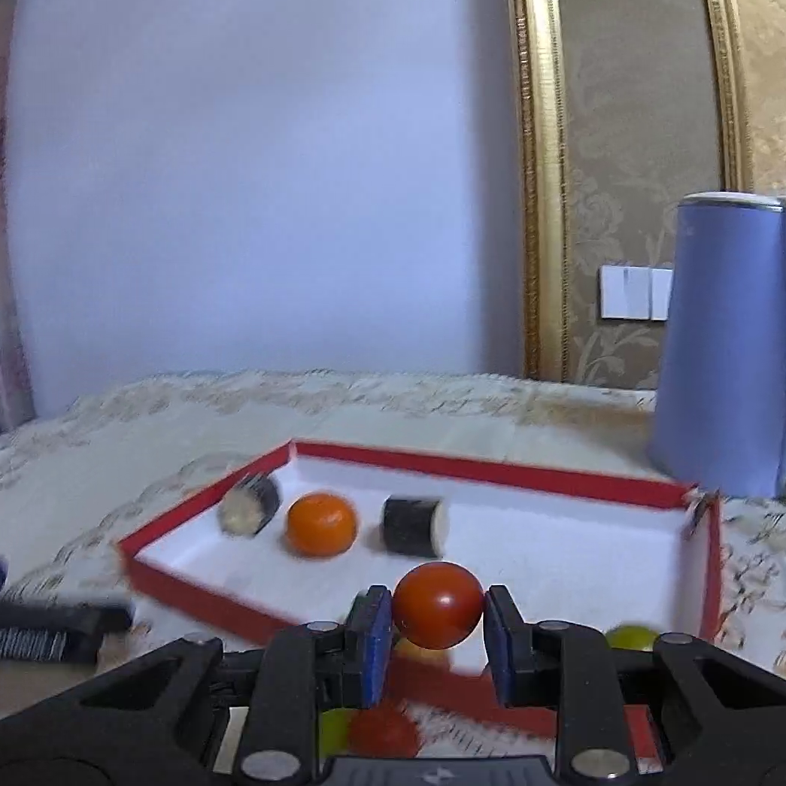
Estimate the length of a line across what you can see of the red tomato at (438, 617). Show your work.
Actual size ≈ 2.2 cm
Edges: (438, 562), (438, 651)
Size in pixels = 651 - 562 = 89 px
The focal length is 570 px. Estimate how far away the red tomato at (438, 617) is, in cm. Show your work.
Distance = focal length × actual size / size in pixels = 570 × 2.2 / 89 = 14.1 cm
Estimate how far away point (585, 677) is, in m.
0.077
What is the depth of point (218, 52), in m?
0.863
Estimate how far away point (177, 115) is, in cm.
92.0
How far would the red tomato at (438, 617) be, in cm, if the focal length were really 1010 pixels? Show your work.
Distance = focal length × actual size / size in pixels = 1010 × 2.2 / 89 = 25.0 cm
